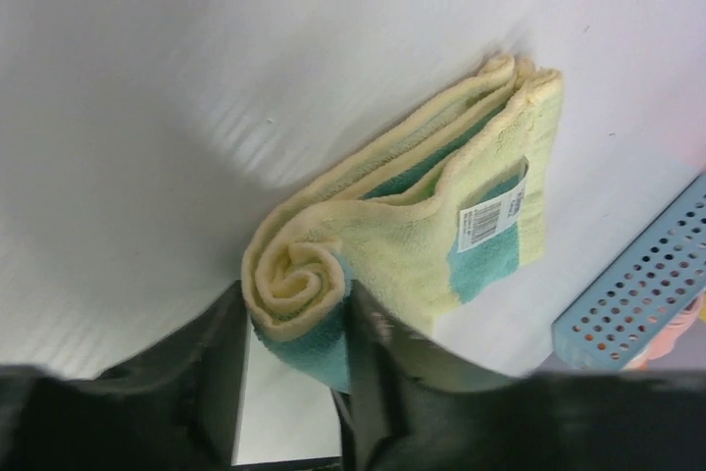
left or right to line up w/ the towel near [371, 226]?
right

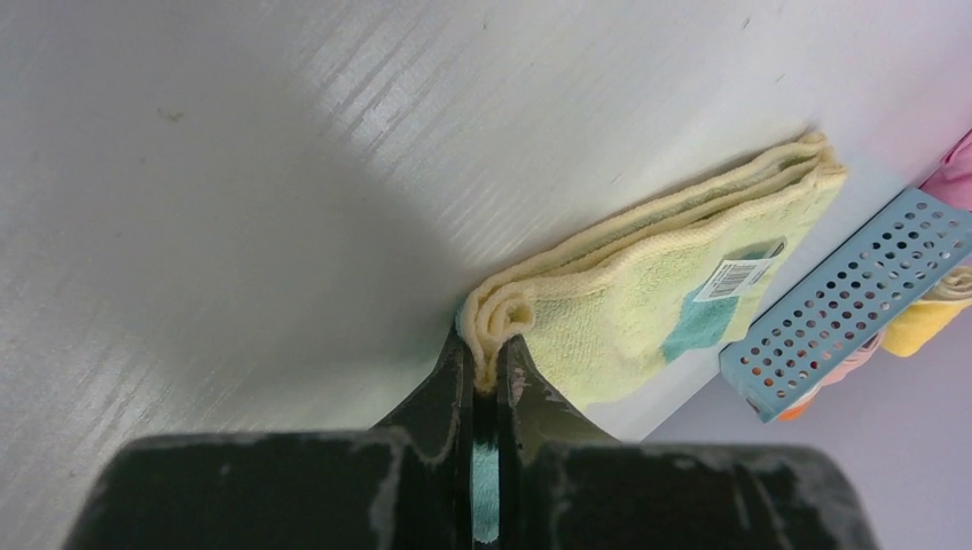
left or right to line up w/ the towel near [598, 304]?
right

